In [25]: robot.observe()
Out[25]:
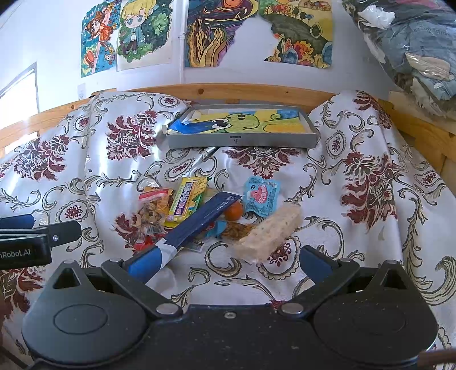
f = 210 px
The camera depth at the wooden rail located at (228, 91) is 643 mm.
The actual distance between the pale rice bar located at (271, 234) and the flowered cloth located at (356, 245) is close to 126 mm.
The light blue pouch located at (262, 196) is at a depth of 381 mm.
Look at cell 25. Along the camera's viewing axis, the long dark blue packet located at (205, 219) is 299 mm out.
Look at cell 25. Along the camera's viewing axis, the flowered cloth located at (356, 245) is 253 mm out.
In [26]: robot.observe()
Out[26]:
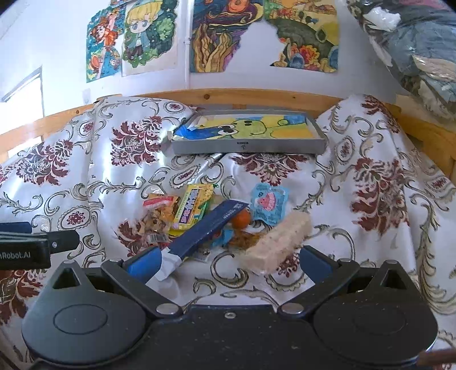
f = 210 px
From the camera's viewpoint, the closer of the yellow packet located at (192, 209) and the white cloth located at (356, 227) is the white cloth.
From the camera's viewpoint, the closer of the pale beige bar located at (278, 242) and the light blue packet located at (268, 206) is the pale beige bar.
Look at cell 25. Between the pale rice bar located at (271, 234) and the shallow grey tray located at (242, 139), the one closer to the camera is the pale rice bar.
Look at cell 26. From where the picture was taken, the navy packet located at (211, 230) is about 282 mm away.
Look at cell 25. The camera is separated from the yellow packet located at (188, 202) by 356 mm.
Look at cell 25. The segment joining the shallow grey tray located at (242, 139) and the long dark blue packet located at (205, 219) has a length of 233 mm.
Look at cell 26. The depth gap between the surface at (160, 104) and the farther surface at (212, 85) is 117 mm.
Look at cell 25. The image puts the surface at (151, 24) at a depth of 589 mm.
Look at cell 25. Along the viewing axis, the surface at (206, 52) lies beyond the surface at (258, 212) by 278 mm.
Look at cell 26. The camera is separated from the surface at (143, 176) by 459 mm.
